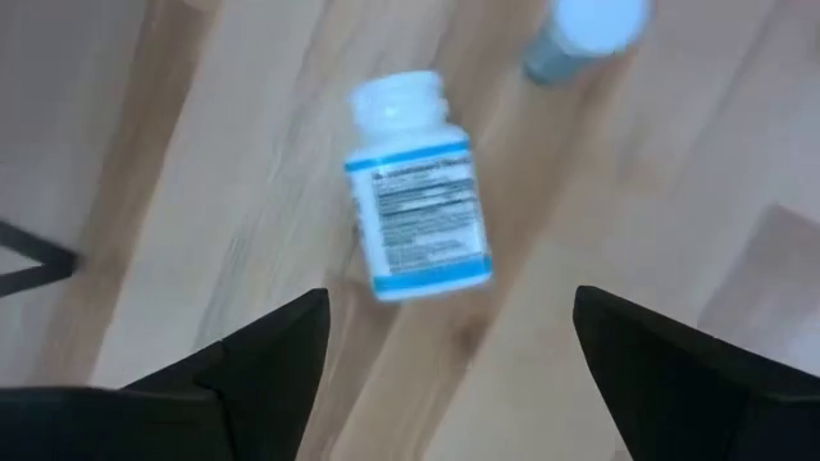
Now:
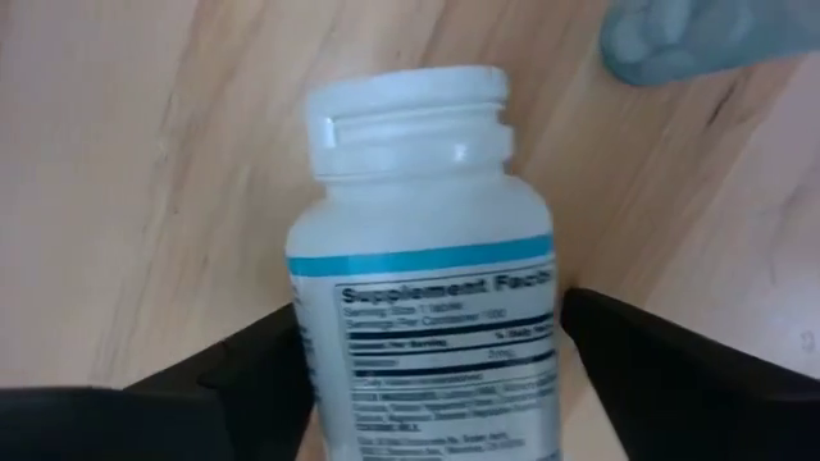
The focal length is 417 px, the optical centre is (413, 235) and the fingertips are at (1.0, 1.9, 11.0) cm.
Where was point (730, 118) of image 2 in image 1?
[592, 101]
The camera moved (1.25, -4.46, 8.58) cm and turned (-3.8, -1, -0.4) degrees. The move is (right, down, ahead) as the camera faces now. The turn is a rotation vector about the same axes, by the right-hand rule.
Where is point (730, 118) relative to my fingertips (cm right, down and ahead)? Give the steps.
Same point in image 1: (592, 101)
Lens distortion: small
Without the rotation = (592, 101) rotated by (3.8, 1, 0.4) degrees = (606, 70)
Parallax in x = 606 − 730 = -124 px
Pixels from centre = 606 − 413 = 193 px
Depth = (focal length × move right − pixels from centre × move ahead) / parallax = (417 × 1.25 − 193 × 8.58) / (-124) = (521.25 − 1655.94) / (-124) = -1134.69 / (-124) = 9.2 cm
Right of the camera = (x − centre x) × depth / focal length = (730 − 413) × 9.2 / 417 = 7.0 cm
Down from the camera = (y − centre y) × depth / focal length = (118 − 235) × 9.2 / 417 = -2.6 cm
Offset = (right, down, depth) − fingertips = (7.0, -2.6, 9.2) − (1.0, 1.9, 11.0) = (6.0, -4.5, -1.8) cm
Between the fingers? no
